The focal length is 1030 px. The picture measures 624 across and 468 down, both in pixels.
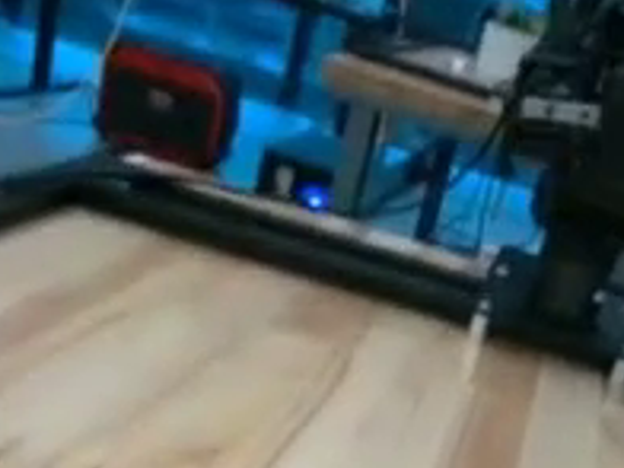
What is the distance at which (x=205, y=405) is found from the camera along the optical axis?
1.772 feet

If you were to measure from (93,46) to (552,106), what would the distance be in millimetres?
4155

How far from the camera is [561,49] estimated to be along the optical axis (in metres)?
0.601

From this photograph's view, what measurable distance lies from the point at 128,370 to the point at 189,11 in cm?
388.4

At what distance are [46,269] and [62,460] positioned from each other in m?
0.233

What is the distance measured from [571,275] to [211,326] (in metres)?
0.253

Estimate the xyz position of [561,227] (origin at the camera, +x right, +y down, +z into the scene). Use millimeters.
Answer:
(177, -6, 721)

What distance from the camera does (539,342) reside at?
71.9cm

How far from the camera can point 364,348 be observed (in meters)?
0.661

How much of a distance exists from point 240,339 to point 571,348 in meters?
0.237

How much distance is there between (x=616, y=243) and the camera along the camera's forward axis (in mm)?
713

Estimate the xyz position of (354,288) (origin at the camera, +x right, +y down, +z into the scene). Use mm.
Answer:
(33, 40, 770)

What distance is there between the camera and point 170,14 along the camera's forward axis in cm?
434.9

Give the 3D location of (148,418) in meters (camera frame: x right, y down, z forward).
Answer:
(-0.077, 0.090, 0.517)

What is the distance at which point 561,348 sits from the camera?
2.347 feet

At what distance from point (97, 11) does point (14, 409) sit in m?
4.180

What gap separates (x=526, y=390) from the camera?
64.7 cm

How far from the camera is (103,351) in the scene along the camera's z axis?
581mm
